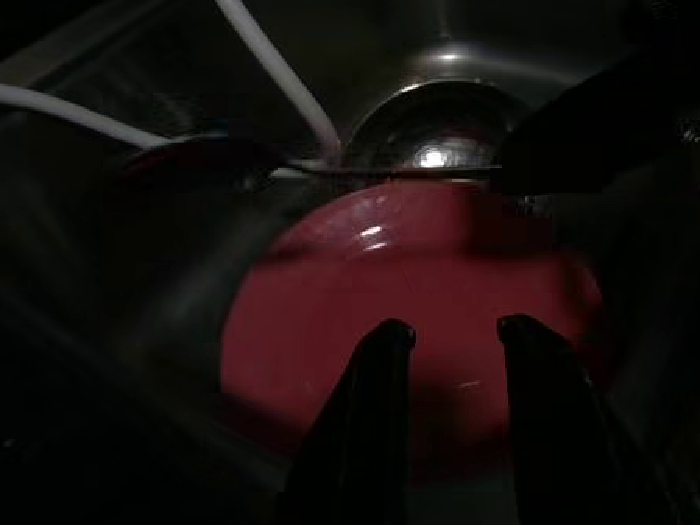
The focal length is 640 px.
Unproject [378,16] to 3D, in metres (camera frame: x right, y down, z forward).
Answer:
(0.025, -0.215, 0.552)

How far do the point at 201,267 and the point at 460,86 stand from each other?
240 mm

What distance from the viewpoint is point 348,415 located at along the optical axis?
84mm

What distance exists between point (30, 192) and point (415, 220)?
0.22 m

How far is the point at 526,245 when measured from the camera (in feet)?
1.21

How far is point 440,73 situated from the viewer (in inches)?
23.54

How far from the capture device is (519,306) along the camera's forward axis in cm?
34.7

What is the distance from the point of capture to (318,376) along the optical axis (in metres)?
0.35

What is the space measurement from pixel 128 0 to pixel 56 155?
0.11m

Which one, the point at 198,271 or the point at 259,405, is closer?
the point at 259,405

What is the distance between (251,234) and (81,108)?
0.556 feet

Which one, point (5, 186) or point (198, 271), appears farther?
point (198, 271)

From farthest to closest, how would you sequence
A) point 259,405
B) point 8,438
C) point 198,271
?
point 198,271, point 259,405, point 8,438

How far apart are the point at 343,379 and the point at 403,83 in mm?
535

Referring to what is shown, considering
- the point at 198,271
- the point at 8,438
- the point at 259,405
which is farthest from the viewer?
the point at 198,271

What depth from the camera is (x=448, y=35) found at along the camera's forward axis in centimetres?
59.0

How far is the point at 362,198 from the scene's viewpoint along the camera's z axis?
1.338 ft

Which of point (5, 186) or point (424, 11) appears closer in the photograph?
point (5, 186)

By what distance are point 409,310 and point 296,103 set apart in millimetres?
130

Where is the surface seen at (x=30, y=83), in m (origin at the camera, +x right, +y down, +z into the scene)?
(-0.174, -0.098, 0.362)

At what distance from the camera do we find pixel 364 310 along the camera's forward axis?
370 millimetres

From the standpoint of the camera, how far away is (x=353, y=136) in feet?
1.59

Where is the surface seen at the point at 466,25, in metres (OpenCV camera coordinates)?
(0.108, -0.220, 0.580)
